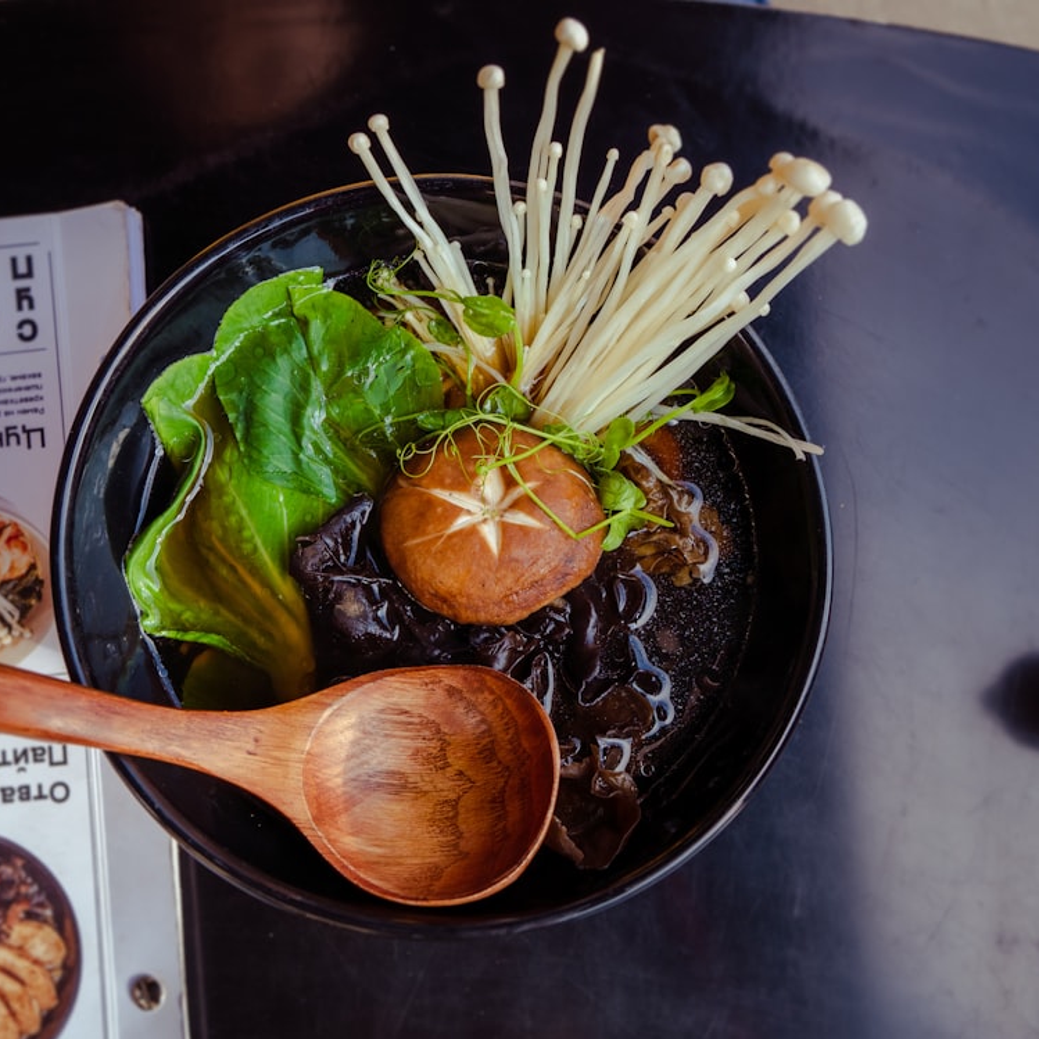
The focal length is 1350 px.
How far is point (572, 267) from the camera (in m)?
0.310
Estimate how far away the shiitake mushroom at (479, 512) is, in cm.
31.7
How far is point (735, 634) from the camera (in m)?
0.319
